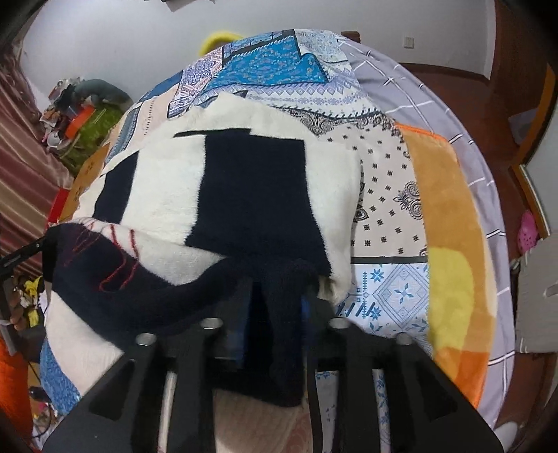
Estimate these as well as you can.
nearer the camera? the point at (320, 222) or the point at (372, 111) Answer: point at (320, 222)
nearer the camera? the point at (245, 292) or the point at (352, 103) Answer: point at (245, 292)
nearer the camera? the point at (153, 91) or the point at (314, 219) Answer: point at (314, 219)
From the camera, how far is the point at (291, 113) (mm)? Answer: 257
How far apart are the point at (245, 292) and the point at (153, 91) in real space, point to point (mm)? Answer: 873
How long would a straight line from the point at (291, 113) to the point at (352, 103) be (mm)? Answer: 109
